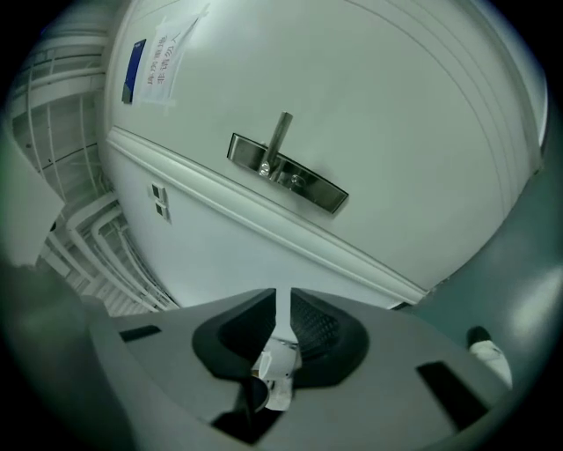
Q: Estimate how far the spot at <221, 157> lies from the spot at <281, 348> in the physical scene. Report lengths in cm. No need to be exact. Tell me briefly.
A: Around 232 centimetres.
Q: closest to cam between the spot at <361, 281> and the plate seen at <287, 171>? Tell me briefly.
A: Going with the plate seen at <287, 171>.
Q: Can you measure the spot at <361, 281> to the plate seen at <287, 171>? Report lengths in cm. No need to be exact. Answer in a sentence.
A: That's roughly 49 centimetres.
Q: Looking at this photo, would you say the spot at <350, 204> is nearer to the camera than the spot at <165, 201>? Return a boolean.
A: true
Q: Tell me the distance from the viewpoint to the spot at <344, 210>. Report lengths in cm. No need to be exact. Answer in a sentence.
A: It's roughly 34 centimetres from the lens.
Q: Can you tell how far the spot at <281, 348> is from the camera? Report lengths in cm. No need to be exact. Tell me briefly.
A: Estimated at 152 centimetres.
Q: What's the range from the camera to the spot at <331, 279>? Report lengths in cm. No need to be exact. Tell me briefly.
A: Depth: 52 centimetres.
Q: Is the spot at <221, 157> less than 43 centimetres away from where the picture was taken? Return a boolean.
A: true
